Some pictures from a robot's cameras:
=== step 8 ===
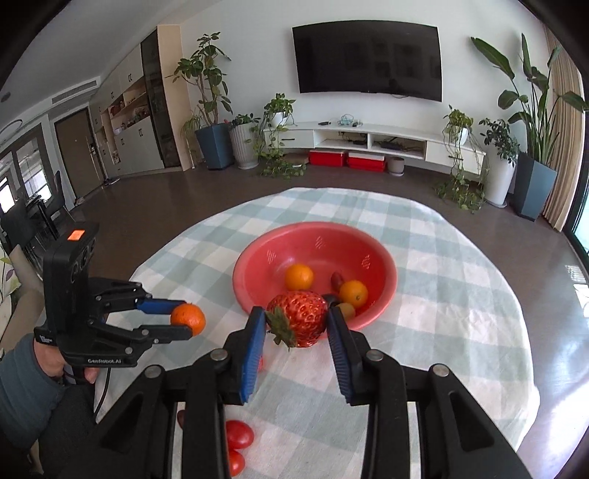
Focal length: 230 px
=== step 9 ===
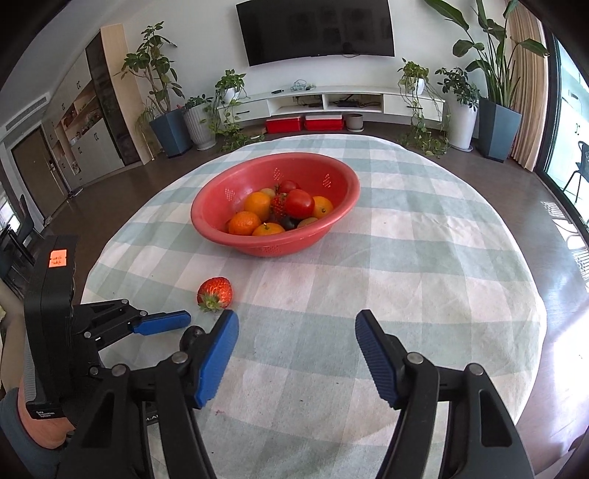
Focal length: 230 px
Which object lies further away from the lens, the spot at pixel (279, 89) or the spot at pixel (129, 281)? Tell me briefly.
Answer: I'd go with the spot at pixel (279, 89).
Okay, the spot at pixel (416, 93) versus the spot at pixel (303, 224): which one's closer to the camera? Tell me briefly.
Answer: The closer one is the spot at pixel (303, 224).
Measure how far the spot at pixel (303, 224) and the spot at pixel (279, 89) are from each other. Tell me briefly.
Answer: I get 7 feet.
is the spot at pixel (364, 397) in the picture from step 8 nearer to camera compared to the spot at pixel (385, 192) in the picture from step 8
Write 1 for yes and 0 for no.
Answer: 1
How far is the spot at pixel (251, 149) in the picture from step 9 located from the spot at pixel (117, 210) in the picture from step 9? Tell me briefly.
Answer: I get 7 feet.
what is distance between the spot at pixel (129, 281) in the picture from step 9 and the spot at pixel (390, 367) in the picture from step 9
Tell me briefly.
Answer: Approximately 1 foot.
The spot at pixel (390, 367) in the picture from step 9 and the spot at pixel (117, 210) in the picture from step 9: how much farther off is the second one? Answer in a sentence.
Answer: The spot at pixel (117, 210) in the picture from step 9 sits 5 feet further back.
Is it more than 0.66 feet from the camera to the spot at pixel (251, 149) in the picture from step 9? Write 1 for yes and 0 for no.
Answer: 1
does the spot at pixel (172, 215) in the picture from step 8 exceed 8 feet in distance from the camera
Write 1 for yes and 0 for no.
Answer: 0
